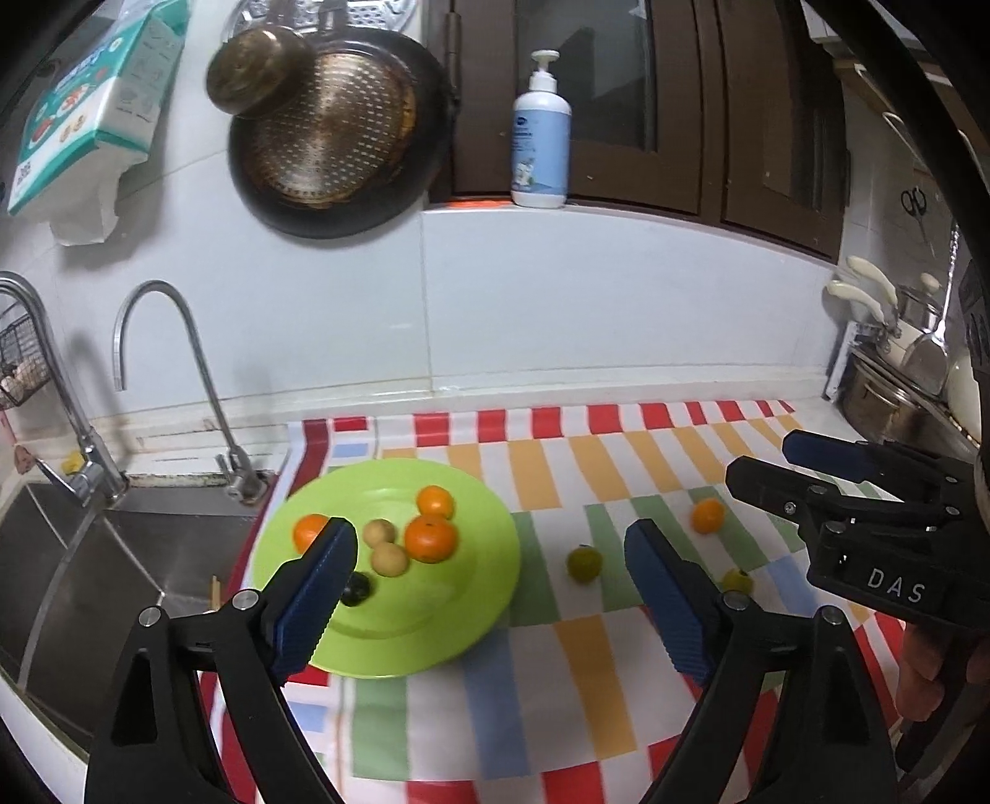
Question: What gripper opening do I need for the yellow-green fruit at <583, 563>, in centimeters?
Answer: 2.9 centimeters

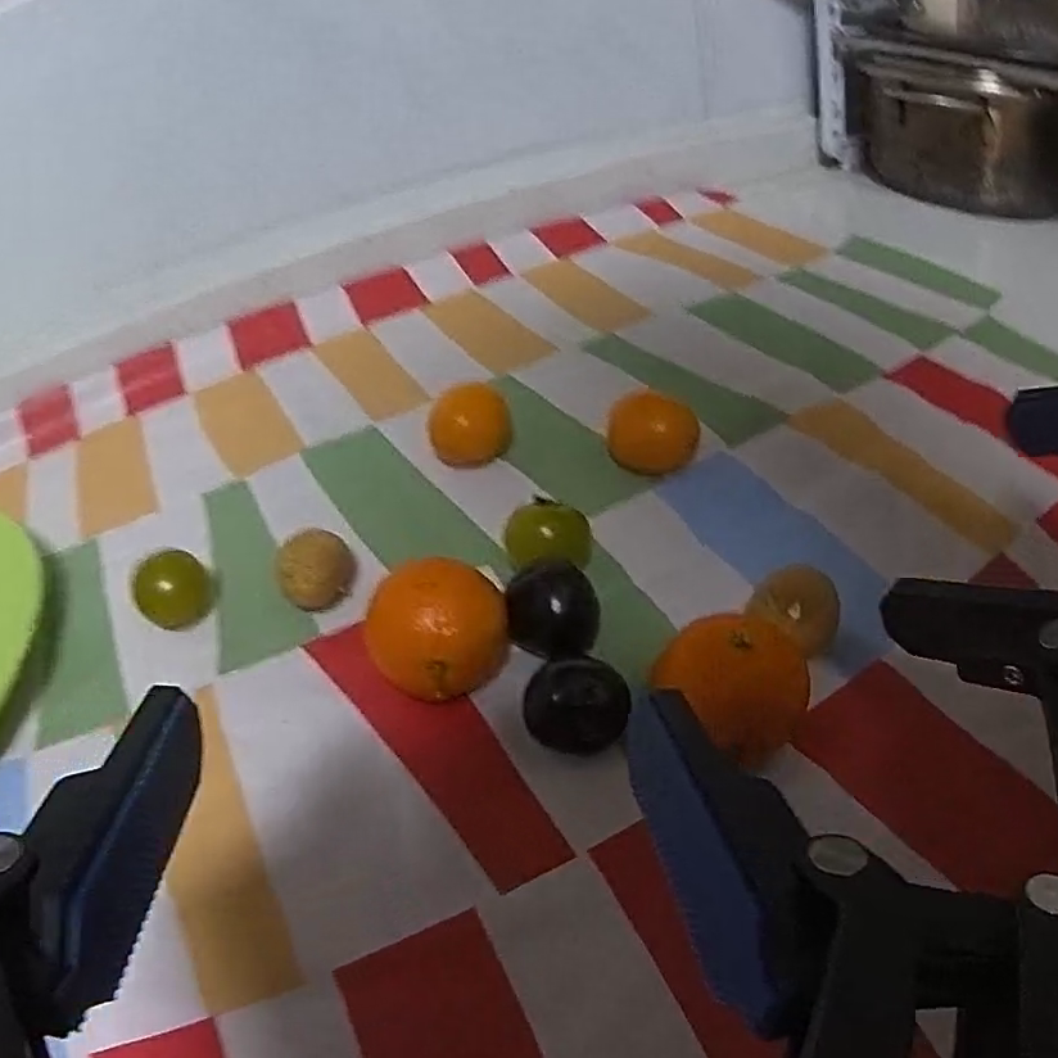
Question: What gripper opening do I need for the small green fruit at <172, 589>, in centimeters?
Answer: 3.0 centimeters

